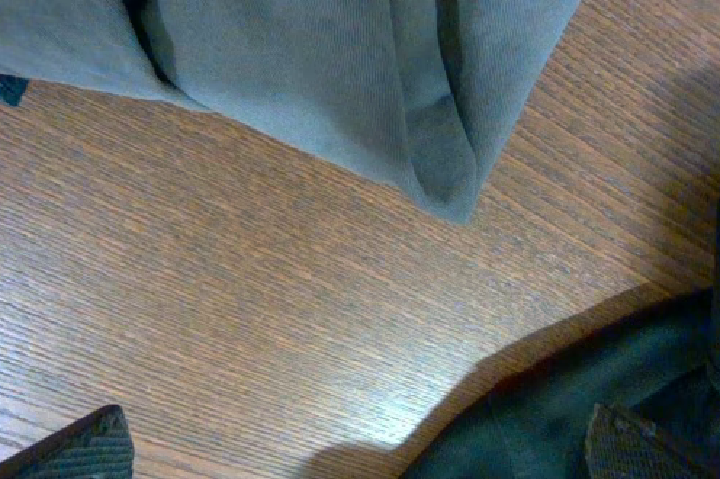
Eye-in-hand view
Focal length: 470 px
Required end-effector translation to the grey garment seen at (385, 84)?
A. right by 5 millimeters, down by 62 millimeters and forward by 36 millimeters
B. right by 5 millimeters, up by 62 millimeters and forward by 36 millimeters

B

Straight-line distance, gripper fingertips to the dark cloth seen at (712, 362)?
A. 674 millimeters
B. 422 millimeters
C. 166 millimeters
D. 265 millimeters

C

